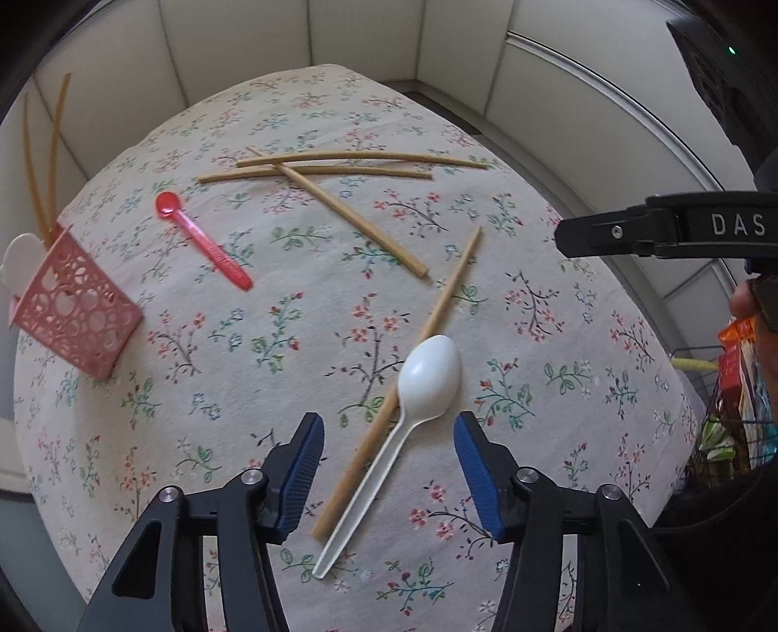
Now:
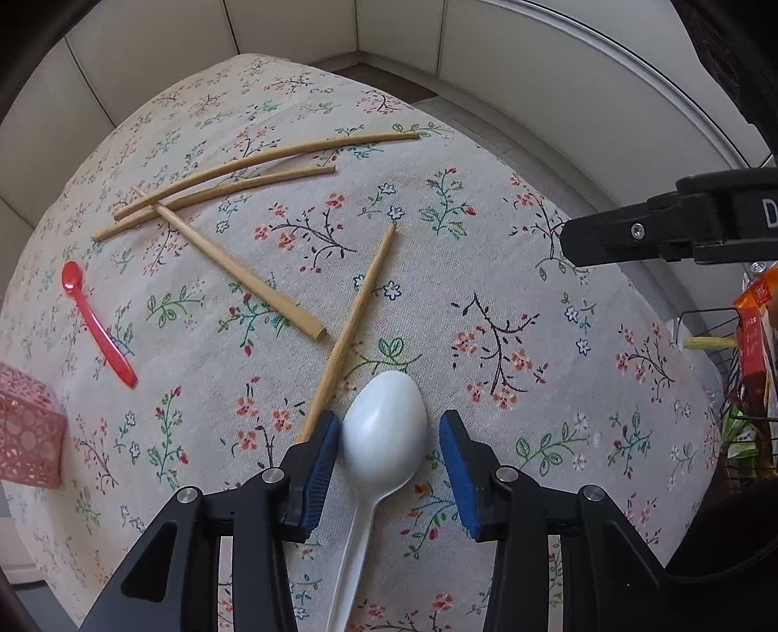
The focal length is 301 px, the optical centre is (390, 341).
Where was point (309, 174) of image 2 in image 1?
[413, 176]
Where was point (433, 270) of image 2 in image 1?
[495, 252]
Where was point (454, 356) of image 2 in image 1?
[507, 303]
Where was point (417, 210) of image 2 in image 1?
[486, 214]
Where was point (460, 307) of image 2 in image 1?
[511, 276]
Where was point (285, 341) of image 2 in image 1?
[397, 274]
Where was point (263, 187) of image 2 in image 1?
[377, 176]
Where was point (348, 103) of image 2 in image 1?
[435, 131]
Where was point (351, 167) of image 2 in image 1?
[443, 178]
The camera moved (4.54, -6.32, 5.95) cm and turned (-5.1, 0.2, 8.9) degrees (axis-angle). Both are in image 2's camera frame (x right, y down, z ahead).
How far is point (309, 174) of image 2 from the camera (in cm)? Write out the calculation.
In image 1: (413, 176)
Lens distortion: too large to triangulate
Depth by eye ~ 16.1 cm
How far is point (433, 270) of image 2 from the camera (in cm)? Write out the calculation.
In image 1: (495, 252)
Lens distortion: too large to triangulate
Depth by eye ~ 14.7 cm
